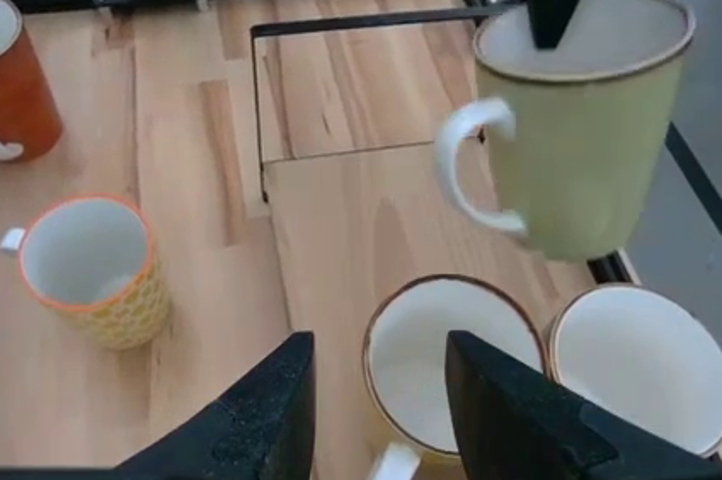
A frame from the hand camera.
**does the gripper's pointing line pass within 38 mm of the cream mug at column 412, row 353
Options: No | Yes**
No

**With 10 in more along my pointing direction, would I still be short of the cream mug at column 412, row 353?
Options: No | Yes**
No

